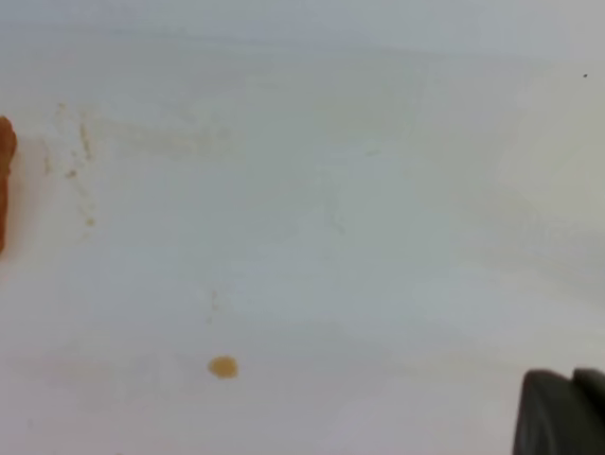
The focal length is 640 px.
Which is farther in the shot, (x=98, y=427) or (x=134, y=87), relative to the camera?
(x=134, y=87)

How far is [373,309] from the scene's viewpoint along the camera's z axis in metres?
0.340

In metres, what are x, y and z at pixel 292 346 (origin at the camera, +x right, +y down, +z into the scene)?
(-0.005, 0.059, 0.316)

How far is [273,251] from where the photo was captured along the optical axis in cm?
36.6

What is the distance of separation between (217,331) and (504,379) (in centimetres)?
14.3

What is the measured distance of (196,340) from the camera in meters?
0.312

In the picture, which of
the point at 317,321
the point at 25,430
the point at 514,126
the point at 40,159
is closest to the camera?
the point at 25,430

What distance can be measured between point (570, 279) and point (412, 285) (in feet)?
0.312

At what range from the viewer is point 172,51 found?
0.542m

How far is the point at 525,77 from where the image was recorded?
561mm

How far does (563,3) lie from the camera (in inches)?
21.80

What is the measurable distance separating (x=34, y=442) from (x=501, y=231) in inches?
11.15

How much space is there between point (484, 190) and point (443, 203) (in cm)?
3.6

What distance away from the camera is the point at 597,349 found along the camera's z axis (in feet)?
1.100

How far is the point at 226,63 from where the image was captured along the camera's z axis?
1.757ft

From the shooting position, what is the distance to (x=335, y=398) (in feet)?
0.969

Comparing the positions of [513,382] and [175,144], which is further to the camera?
[175,144]

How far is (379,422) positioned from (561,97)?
0.367 meters

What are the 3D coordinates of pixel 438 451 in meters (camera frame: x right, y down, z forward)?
(0.059, 0.098, 0.281)

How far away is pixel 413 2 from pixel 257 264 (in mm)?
313

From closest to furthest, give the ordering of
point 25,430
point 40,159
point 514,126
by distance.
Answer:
point 25,430
point 40,159
point 514,126

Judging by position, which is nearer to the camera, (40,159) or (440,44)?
(40,159)

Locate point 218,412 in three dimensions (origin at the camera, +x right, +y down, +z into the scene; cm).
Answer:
(-3.7, 8.2, 28.4)
